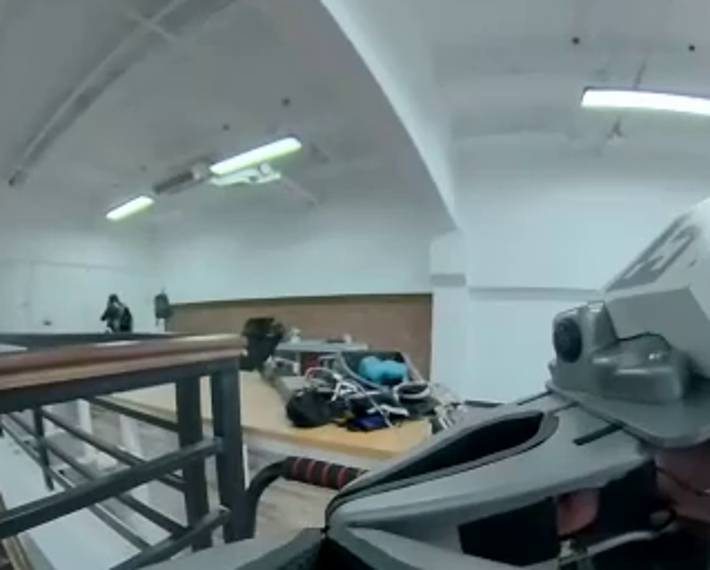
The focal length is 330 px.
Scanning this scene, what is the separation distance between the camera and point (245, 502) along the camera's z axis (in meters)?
0.455

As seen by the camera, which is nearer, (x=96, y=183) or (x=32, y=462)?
(x=32, y=462)

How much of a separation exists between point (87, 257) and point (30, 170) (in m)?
1.877

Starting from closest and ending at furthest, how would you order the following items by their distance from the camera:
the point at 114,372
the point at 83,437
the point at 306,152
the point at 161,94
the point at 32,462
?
the point at 114,372 < the point at 83,437 < the point at 32,462 < the point at 161,94 < the point at 306,152

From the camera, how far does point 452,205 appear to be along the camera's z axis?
12.149ft

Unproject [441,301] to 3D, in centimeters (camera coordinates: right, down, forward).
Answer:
(107.9, 19.0, 420.2)

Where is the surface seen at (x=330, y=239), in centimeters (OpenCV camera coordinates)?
(-34.6, -66.7, 494.8)

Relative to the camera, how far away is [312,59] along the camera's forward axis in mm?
1377

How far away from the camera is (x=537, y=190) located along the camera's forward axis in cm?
389.2

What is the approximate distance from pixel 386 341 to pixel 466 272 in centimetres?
140.7

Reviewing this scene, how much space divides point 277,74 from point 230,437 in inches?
137.32

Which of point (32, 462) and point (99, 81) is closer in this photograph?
point (32, 462)

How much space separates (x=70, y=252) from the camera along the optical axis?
478.1 centimetres

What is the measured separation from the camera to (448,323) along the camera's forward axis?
4.145 metres

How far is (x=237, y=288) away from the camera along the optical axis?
5.526 m

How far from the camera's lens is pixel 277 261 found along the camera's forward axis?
5.273 m

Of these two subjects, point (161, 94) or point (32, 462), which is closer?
point (32, 462)

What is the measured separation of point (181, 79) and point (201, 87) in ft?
0.760

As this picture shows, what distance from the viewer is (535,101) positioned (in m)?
3.303

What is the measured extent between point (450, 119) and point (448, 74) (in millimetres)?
865

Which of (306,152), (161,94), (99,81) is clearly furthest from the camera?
(306,152)

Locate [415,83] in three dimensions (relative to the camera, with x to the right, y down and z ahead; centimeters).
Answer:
(43.6, -142.7, 230.8)

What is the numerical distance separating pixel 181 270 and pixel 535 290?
5912 millimetres
